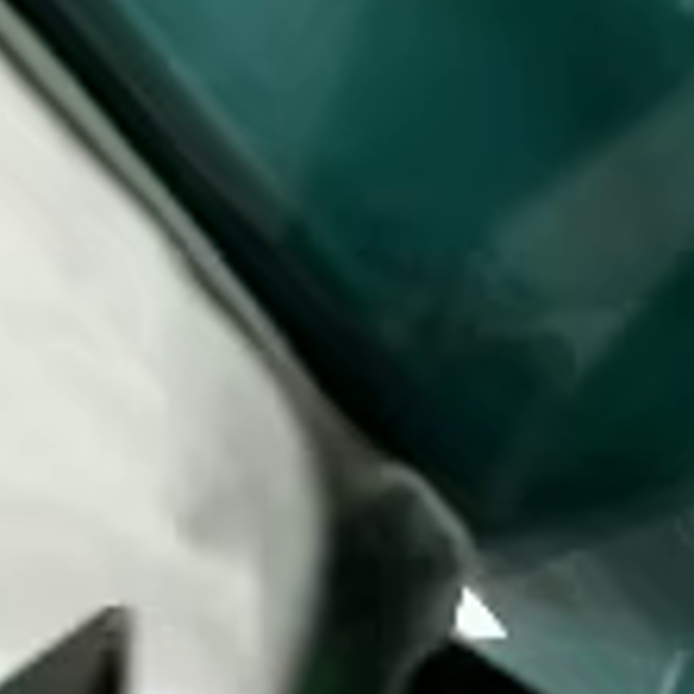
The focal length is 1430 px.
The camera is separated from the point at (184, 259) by 158 mm.
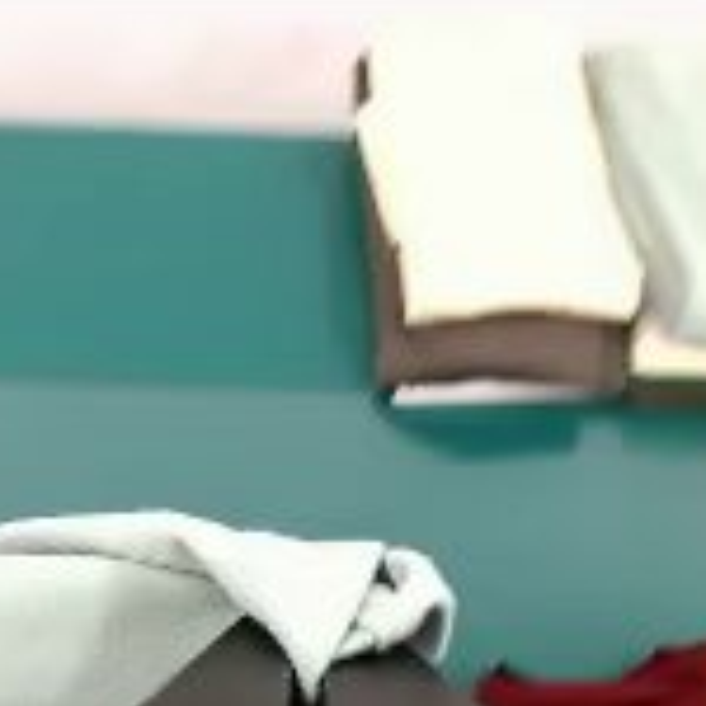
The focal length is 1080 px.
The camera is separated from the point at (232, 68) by 794 mm.
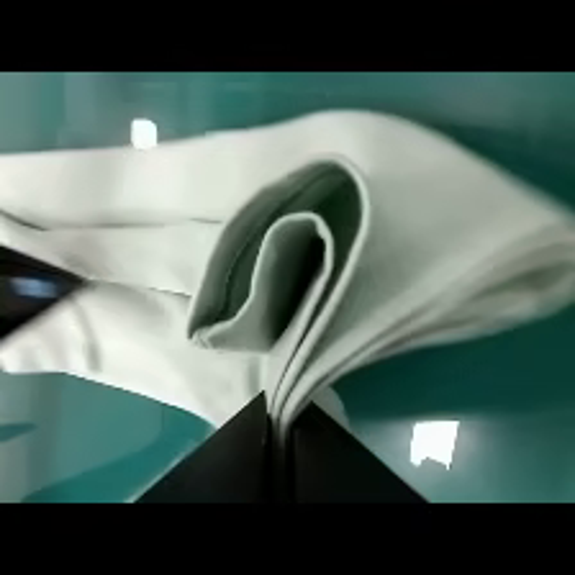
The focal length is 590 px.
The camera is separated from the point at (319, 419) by 141 mm.
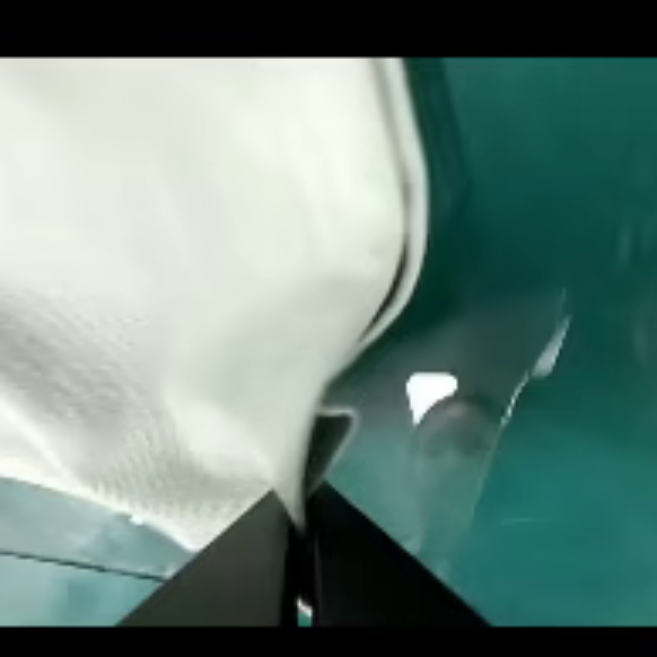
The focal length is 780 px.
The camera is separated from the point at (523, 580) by 263 mm.
